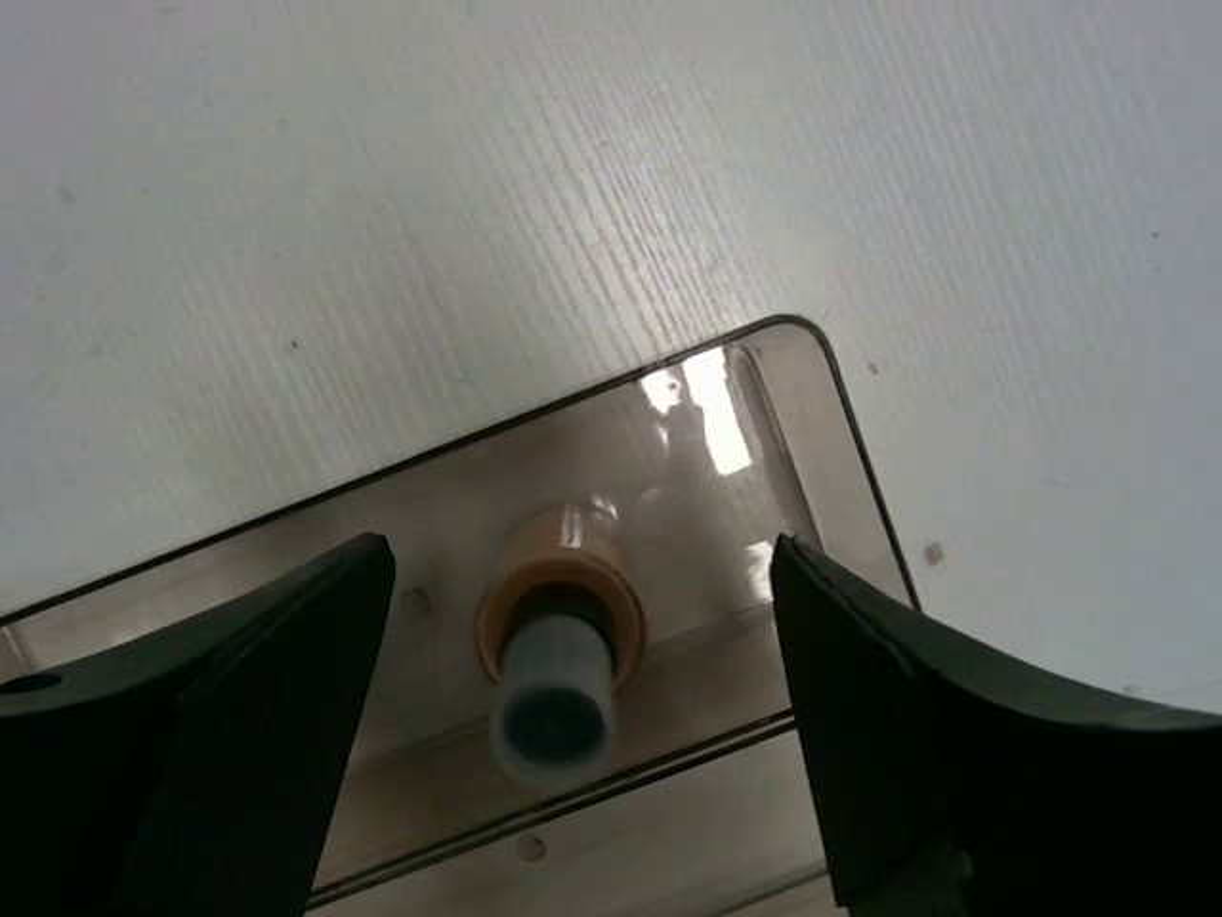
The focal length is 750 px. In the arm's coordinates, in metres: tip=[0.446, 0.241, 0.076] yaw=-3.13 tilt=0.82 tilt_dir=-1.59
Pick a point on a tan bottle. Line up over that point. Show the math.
Tan bottle: pixel (558, 640)
Going straight down, the gripper lands at: (579, 550)
Error right in the picture ≈ -0.004 m
Error up in the picture ≈ -0.011 m
Picture right, in the arm's axes = (cos(yaw), sin(yaw)) = (cos(-3.13), sin(-3.13)) = (-1.000, -0.012)
Picture up, in the arm's axes = (-sin(yaw), cos(yaw)) = (0.012, -1.000)
Move = error right × picture right + error up × picture up = -0.004 × (-1.000, -0.012) + (-0.011) × (0.012, -1.000) = (0.004, 0.011) m
Goal = tip + move = (0.446, 0.241) + (0.004, 0.011) = (0.450, 0.252) m
Distance to move = √(0.004² + 0.011²) = 0.012 m
Already lined up (within 0.02 m)? 0.012 < 0.02, so yes
